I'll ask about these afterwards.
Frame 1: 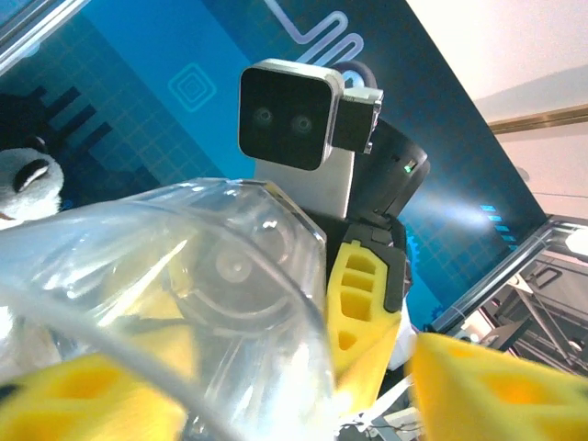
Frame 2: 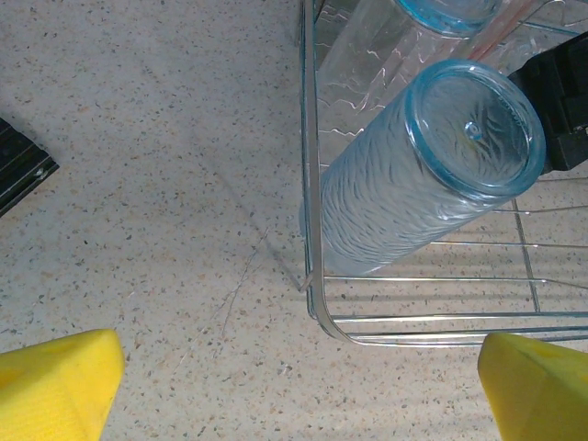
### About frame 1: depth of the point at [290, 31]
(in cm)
71.6 centimetres

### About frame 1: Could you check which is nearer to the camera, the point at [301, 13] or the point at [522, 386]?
the point at [522, 386]

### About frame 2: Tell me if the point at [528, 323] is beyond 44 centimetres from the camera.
no

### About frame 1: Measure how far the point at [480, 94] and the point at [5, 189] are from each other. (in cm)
259.5 centimetres

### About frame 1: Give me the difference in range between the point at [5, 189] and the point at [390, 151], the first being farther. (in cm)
28.3 centimetres

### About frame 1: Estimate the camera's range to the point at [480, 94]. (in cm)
235.1 centimetres

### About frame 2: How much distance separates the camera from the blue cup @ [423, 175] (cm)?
14.1 centimetres

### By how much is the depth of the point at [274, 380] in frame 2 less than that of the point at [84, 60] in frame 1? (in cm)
43.2 centimetres

